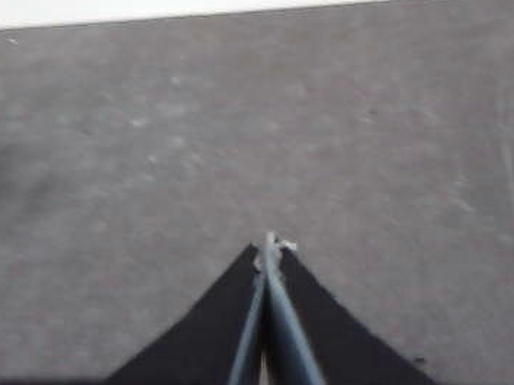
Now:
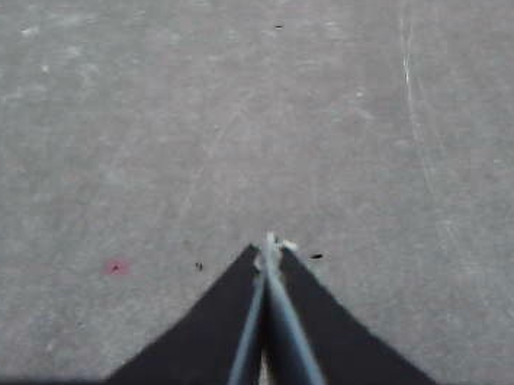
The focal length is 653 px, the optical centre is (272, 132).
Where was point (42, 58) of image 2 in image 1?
[150, 149]
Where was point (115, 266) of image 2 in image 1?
hidden
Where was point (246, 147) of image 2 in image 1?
[343, 240]
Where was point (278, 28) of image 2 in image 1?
[372, 115]
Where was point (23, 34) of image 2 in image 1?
[133, 125]
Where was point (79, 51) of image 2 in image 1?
[183, 141]
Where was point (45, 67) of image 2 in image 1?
[152, 157]
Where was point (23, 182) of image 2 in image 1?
[132, 273]
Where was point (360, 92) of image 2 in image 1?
[459, 182]
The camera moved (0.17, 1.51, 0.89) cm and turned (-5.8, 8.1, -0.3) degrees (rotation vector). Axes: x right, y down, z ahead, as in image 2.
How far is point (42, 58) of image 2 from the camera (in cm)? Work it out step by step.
Same point in image 1: (150, 149)
Lens distortion: small
With the camera's turn undone = (150, 149) rotated by (5.8, -8.1, 0.3) degrees = (51, 81)
Disparity in y = 81 − 58 = 23 px
Pixels from centre = 81 − 132 = -51 px
Depth = (focal length × move down − pixels from centre × move ahead) ÷ disparity = (653 × 1.51 − (-51) × 0.89) ÷ 23 = (986.03 − (-45.39)) ÷ 23 = 1031.42 ÷ 23 = 44.8 cm
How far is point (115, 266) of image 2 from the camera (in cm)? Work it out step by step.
Same point in image 1: hidden, so can't triangulate
Estimated depth ≈ 29.2 cm
